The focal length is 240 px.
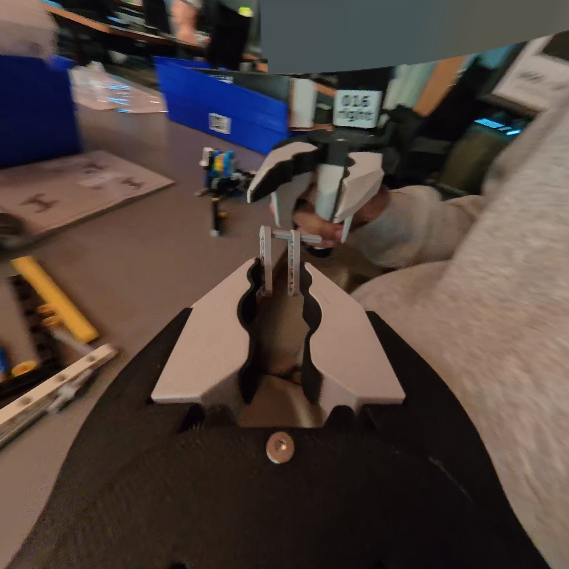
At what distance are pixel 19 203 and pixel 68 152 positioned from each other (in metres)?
0.141

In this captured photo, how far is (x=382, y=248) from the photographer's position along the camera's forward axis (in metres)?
0.273

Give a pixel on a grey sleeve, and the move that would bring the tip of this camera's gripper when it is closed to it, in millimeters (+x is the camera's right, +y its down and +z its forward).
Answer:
[461, 338], offset (96, 44, -24)

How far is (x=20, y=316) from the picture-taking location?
0.164m

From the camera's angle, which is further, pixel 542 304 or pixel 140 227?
pixel 140 227

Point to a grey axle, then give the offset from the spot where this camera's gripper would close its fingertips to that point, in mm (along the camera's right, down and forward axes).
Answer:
[300, 237], offset (9, -14, -11)

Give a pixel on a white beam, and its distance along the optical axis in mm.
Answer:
[58, 378], 138 mm

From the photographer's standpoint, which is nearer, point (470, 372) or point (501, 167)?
point (470, 372)

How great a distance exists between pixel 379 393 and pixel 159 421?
56 millimetres

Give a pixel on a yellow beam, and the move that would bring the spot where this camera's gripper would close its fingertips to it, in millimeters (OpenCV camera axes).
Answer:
[54,300], offset (-164, 26, 18)

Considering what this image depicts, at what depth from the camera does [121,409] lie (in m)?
0.061

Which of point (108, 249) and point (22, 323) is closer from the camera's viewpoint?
point (22, 323)

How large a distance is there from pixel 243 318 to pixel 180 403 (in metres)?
0.037

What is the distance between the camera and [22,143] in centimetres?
27.7

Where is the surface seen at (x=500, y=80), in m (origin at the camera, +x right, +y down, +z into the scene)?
(0.462, -0.436, 0.510)

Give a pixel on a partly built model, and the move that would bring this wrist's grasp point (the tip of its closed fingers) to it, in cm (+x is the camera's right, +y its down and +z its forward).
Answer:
(220, 172), offset (-8.8, -13.9, 17.4)

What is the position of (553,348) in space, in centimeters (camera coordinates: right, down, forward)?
(11.1, 2.6, 9.8)

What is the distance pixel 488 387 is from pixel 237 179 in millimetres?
365

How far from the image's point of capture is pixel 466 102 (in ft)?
4.339

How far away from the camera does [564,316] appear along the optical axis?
103 mm

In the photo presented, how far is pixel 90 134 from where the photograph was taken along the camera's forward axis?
39.0 centimetres

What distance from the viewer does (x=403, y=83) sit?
4.159 meters
